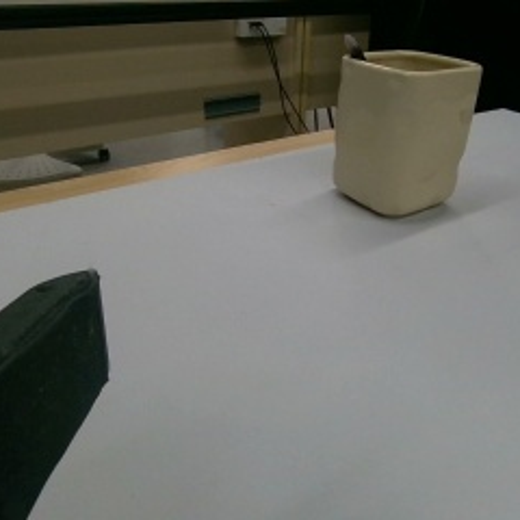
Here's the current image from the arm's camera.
How wide is the cup, for grasping purposes? Tell me briefly. 9.6 centimeters
what is distance of the cup to the camera
Tell me briefly. About 30.4 centimeters.
